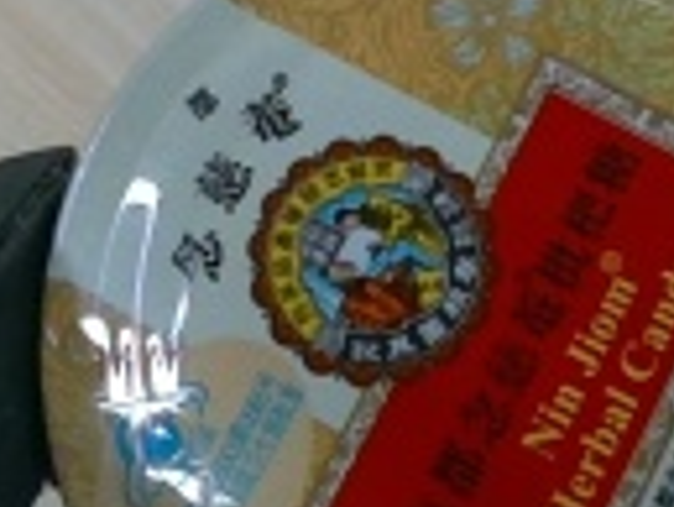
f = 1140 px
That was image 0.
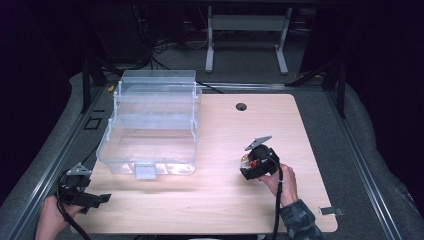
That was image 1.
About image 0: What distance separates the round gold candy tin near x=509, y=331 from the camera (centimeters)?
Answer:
7.4cm
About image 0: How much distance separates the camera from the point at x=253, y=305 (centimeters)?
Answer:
7.5cm
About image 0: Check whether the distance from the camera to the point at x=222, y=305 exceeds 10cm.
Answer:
no
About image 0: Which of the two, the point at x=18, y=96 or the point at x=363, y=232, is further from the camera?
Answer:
the point at x=18, y=96
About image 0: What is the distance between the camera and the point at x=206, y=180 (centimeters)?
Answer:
7.5cm
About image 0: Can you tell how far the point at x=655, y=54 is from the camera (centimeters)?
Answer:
7.5cm
